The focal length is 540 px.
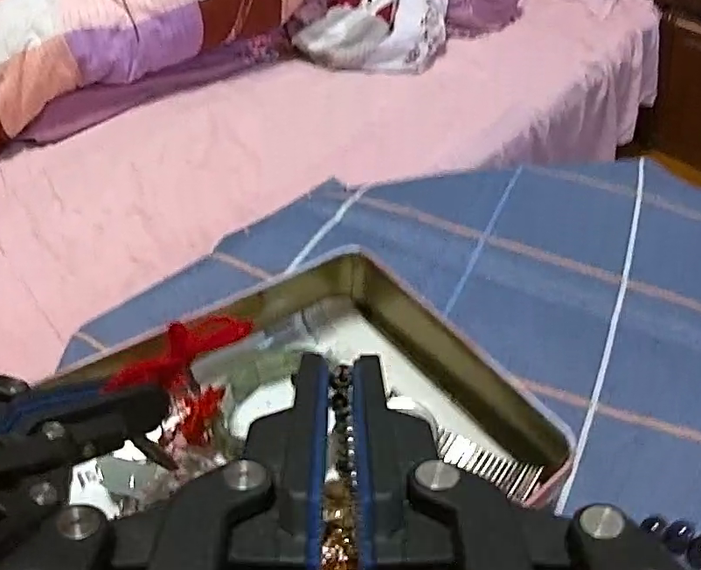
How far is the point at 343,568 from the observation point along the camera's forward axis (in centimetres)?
17.1

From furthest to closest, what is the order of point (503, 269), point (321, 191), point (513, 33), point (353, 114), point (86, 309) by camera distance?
point (513, 33) > point (353, 114) > point (321, 191) > point (86, 309) > point (503, 269)

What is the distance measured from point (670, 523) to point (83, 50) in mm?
897

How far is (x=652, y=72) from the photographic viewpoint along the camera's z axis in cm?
125.0

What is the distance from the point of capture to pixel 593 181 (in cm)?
35.8

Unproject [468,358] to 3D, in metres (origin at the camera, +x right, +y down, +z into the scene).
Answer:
(0.050, 0.032, 0.224)

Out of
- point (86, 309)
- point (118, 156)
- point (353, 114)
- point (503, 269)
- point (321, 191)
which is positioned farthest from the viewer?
point (353, 114)

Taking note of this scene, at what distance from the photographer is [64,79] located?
71.6 centimetres

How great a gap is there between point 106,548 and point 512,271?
27.7 centimetres

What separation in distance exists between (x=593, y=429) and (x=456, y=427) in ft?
0.227

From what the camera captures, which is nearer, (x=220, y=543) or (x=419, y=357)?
(x=220, y=543)

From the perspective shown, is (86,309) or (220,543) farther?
(86,309)

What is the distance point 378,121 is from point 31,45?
0.561 m

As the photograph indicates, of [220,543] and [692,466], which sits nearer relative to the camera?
[220,543]

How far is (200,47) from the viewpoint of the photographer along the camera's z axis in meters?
0.818

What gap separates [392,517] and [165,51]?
87.5cm

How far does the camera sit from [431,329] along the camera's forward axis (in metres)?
0.241

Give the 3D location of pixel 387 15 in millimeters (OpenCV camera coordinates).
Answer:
(70, -482, 878)

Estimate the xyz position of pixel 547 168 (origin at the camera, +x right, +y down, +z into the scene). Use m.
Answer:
(0.147, -0.084, 0.374)

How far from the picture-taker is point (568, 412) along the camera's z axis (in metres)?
0.242

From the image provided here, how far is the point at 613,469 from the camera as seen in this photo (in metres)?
0.218

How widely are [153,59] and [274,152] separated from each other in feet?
1.008

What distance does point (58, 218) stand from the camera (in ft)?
1.989
